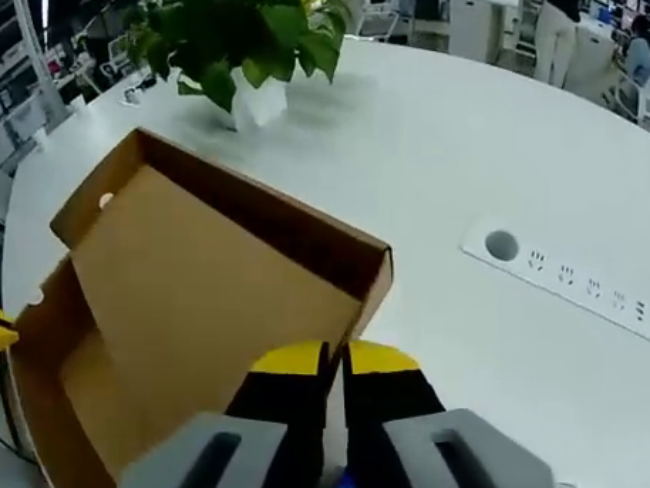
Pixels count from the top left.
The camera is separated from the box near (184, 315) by eighteen centimetres.
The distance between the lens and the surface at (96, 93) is three hundred forty-three centimetres.
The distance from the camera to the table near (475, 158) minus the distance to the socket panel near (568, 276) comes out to thirteen centimetres.
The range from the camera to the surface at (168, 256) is twenty centimetres.
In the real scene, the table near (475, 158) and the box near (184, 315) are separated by forty-one centimetres, point to point.
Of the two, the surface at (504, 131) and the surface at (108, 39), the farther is the surface at (108, 39).
